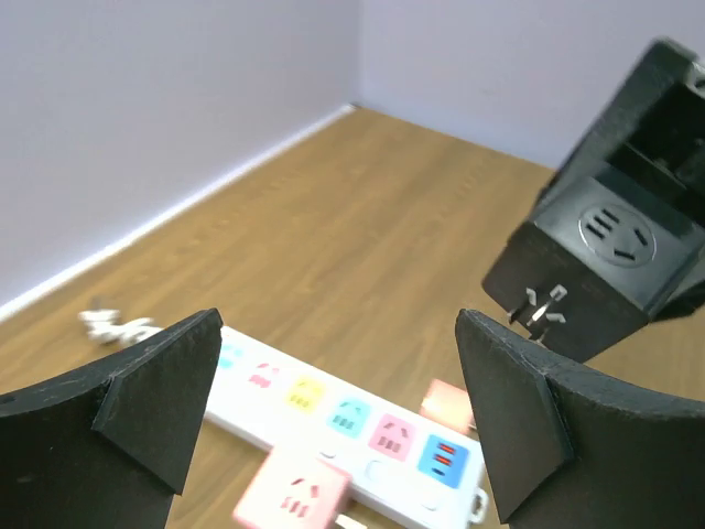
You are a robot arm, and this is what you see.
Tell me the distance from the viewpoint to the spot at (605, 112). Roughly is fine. 23 cm
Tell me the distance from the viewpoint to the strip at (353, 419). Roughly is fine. 36 cm
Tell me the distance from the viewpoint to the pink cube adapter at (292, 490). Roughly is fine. 29 cm
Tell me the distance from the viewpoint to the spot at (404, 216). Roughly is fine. 60 cm
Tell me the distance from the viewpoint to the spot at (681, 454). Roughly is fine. 5 cm
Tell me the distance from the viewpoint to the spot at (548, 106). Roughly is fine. 69 cm
